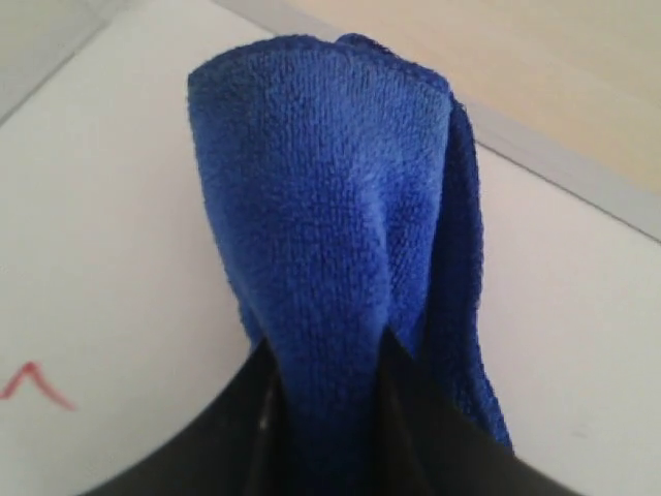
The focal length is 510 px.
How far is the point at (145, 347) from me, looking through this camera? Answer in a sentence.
It's 142 mm away.
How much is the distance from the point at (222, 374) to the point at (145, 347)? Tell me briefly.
~23 mm
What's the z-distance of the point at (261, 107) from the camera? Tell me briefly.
Close to 93 mm.
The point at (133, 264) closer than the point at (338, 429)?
no
